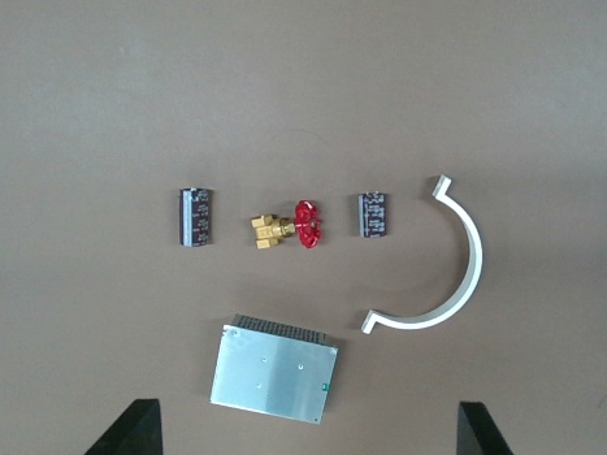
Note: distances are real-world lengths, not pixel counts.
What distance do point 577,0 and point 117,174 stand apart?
0.536 meters

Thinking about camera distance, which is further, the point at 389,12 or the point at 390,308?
the point at 390,308

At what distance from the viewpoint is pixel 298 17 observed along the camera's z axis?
1.770ft

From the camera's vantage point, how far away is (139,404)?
15.6cm

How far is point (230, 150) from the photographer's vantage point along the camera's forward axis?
56.8 cm

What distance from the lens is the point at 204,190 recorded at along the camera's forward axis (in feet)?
1.843

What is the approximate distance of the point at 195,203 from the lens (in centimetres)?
55.3

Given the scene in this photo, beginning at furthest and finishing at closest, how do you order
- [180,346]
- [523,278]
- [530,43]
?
[180,346], [523,278], [530,43]

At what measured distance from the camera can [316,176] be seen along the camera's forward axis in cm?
56.8

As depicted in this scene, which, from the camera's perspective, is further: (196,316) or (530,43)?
(196,316)

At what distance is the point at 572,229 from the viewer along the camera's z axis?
1.844 feet

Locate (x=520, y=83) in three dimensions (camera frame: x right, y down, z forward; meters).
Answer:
(0.238, -0.158, 0.538)

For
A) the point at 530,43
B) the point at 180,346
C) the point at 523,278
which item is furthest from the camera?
the point at 180,346

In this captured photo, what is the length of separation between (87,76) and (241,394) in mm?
389

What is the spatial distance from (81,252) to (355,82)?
0.367 metres

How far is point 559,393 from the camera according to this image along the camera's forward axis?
1.960 ft

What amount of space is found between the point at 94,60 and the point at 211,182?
0.581 feet

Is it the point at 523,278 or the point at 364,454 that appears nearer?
the point at 523,278

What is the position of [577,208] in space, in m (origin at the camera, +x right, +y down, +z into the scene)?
(0.317, -0.022, 0.558)

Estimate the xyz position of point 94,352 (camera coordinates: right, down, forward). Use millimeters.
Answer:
(-250, 151, 619)

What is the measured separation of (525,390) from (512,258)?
0.172m

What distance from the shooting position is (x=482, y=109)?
54.5 cm

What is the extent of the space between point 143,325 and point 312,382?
212 mm
